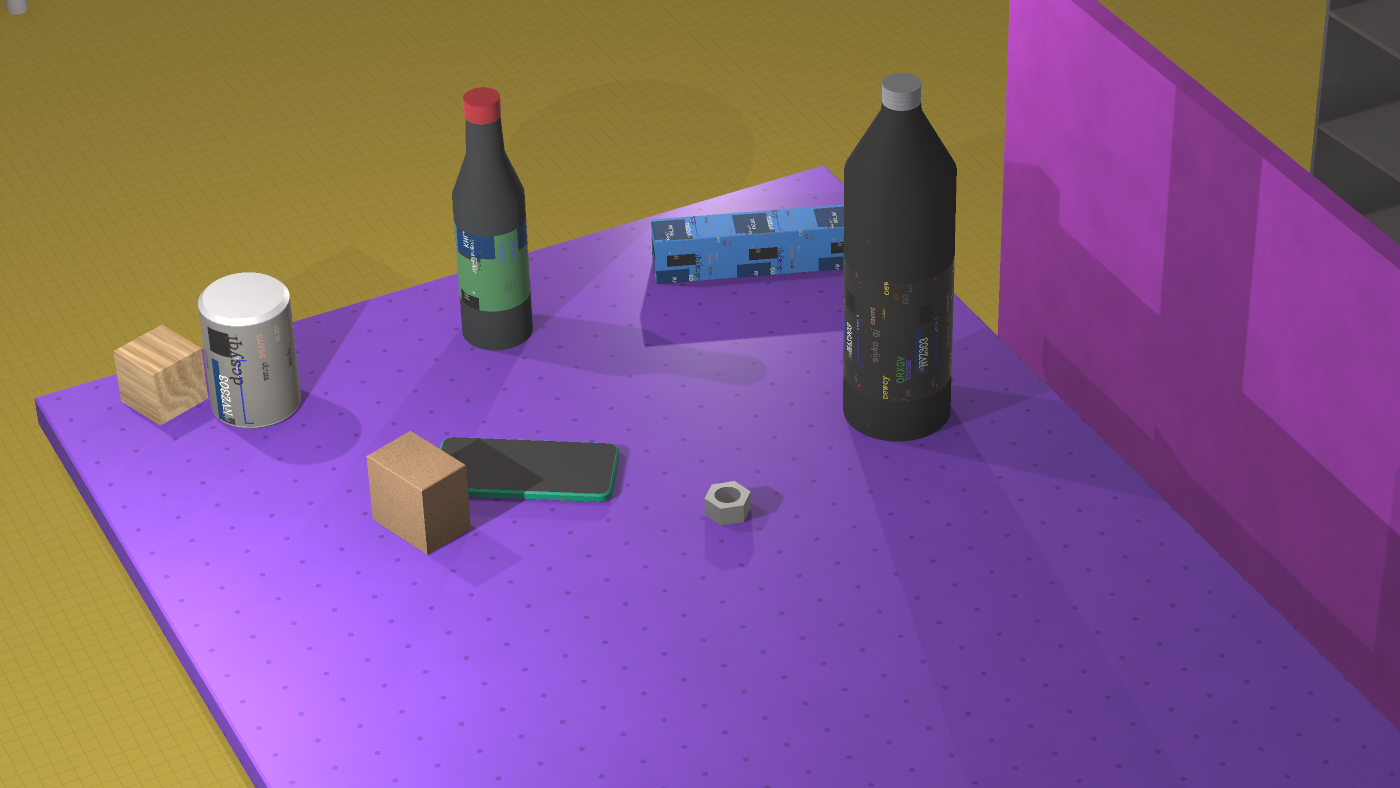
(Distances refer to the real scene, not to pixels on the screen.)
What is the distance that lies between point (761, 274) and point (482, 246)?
273 mm

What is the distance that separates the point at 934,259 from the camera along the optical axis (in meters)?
2.682

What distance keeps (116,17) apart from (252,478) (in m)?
1.963

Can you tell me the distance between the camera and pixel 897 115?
2.628m

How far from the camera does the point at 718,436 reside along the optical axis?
2787mm

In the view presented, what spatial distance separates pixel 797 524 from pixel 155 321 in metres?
1.508

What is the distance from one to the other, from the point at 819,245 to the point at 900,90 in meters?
0.360

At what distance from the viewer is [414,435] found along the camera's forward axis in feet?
8.826

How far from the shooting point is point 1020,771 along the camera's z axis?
245.7 centimetres

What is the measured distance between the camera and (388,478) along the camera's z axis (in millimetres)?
2662

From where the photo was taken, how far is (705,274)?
2.965m

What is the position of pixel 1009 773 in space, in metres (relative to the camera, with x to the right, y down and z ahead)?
(0.222, 0.272, 2.455)

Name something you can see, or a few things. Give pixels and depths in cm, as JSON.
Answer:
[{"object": "phone", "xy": [536, 468], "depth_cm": 274.5}, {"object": "block", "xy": [161, 374], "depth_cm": 279.3}]

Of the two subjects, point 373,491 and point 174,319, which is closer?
point 373,491

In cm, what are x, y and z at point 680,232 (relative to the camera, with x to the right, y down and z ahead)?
(-1.7, -13.9, 295.1)

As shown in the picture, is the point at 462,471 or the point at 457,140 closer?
the point at 462,471

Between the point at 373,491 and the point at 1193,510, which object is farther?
the point at 1193,510

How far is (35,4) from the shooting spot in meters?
4.620
